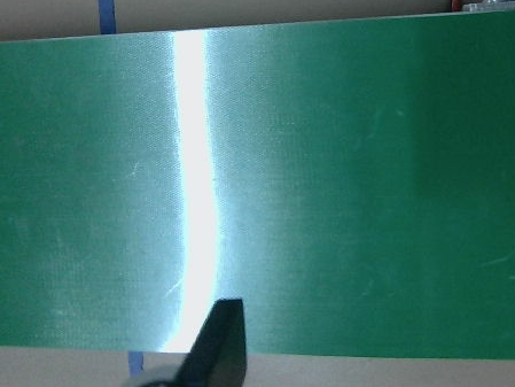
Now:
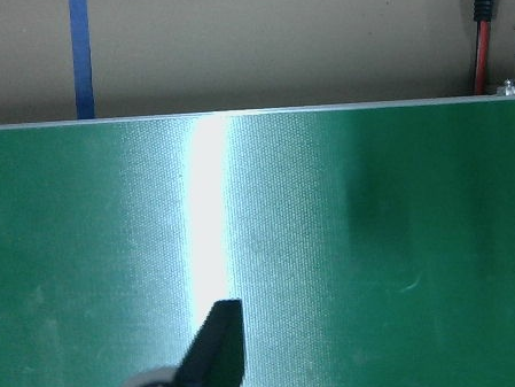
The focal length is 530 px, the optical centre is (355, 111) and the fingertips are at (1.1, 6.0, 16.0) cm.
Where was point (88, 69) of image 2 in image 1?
[111, 2]
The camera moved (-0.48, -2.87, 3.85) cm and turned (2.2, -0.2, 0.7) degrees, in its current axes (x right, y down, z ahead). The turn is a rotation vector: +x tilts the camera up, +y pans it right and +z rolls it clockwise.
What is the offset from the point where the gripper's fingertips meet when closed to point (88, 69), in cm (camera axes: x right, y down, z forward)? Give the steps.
Same point in image 1: (111, 2)
Lens distortion: small
Corrected for the turn = (111, 2) rotated by (-2.2, 0.2, -0.7) degrees = (114, 26)
Parallax in y = 26 - 69 = -43 px
Pixels from centre = 26 - 111 = -85 px
Depth = (focal length × move down - pixels from centre × move ahead) / parallax = (530 × (-2.87) - (-85) × 3.85) / (-43) = (-1521.1 - (-327.25)) / (-43) = -1193.85 / (-43) = 27.8 cm
Right of the camera = (x - centre x) × depth / focal length = (88 - 355) × 27.8 / 530 = -14.0 cm
Down from the camera = (y - centre y) × depth / focal length = (69 - 111) × 27.8 / 530 = -2.2 cm
Offset = (right, down, depth) - fingertips = (-14.0, -2.2, 27.8) - (1.1, 6.0, 16.0) = (-15.1, -8.2, 11.8) cm
If I closed now, would that point be between the fingertips? no
